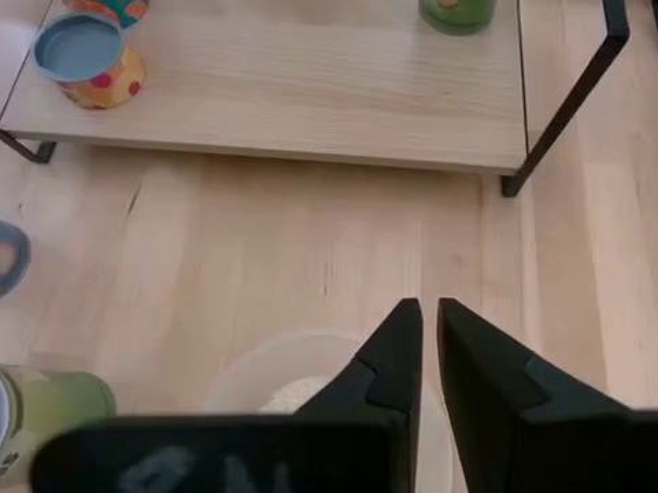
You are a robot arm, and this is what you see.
To face the green can near (18, 403) head-on, the hand should translate 8 inches to the left and 4 inches down.
Along where the gripper points, the separation between its tips and the green can near (18, 403) is 3 inches.
